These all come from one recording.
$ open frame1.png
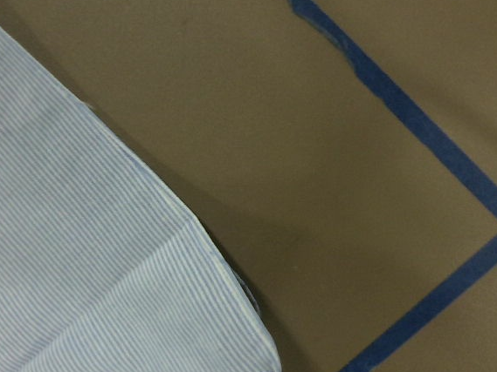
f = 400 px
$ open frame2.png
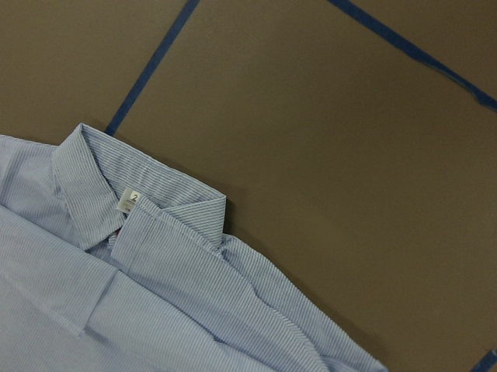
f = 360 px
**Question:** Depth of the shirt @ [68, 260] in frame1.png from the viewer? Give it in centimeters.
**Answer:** 20.4 centimeters or so.

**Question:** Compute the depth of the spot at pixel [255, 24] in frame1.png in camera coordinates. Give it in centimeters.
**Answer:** The depth is 18.7 centimeters.

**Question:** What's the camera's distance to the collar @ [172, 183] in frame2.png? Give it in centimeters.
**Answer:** I'd say 34.0 centimeters.

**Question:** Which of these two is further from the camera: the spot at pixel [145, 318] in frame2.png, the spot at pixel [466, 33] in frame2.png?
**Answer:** I think the spot at pixel [145, 318] in frame2.png.

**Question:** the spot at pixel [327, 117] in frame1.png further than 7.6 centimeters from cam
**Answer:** Yes

